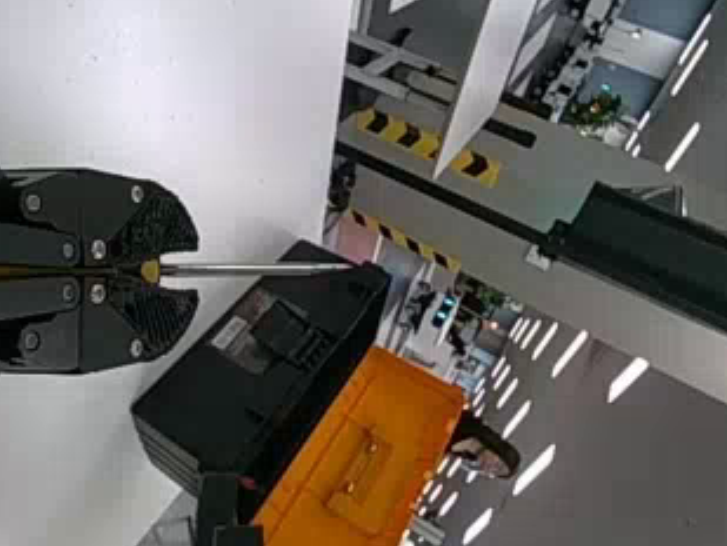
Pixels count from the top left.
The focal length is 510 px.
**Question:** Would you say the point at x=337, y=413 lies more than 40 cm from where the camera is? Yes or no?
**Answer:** Yes.

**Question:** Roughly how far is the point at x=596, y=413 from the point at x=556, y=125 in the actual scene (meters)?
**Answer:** Approx. 3.867 m.

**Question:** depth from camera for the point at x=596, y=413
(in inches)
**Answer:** Approx. 217.0 in.

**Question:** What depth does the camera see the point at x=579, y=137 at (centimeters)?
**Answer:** Approx. 275.4 cm.

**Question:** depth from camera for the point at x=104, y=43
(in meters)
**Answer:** Approx. 0.315 m.

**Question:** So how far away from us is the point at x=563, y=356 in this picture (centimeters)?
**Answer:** Approx. 769.7 cm.

